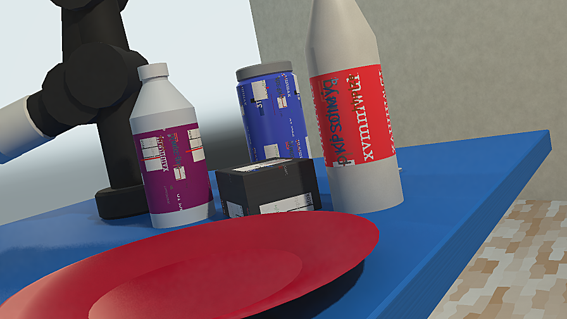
the bottle at (169,152) observed depth = 52 centimeters
the box at (269,187) observed depth = 45 centimeters
the plate at (204,269) observed depth = 33 centimeters
the spot at (366,233) observed depth = 30 centimeters
the jar at (272,111) observed depth = 62 centimeters
the spot at (389,175) observed depth = 42 centimeters
